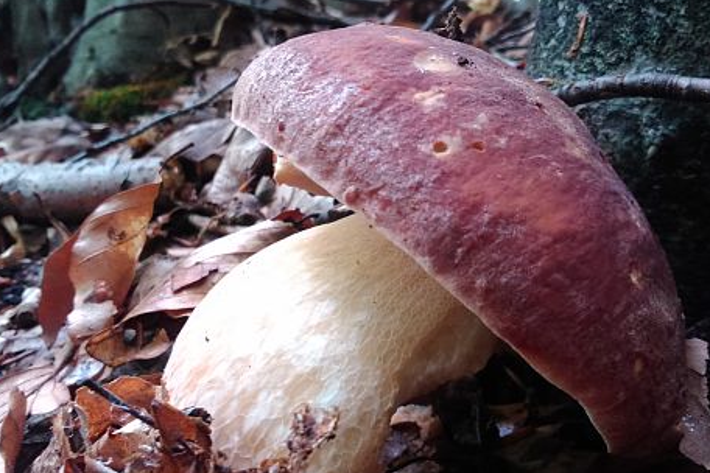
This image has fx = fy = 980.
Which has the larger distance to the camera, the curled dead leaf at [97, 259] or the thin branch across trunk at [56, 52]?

The thin branch across trunk

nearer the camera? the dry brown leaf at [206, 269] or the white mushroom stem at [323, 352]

The white mushroom stem

